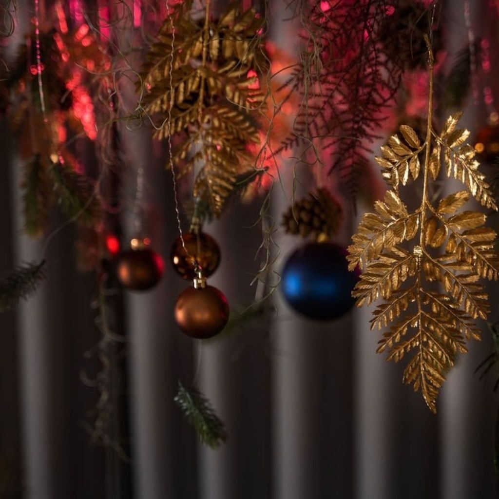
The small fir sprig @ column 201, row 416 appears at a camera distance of 0.93 metres.
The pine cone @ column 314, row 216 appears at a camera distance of 0.92 metres.
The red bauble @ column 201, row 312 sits 0.82 metres from the camera.
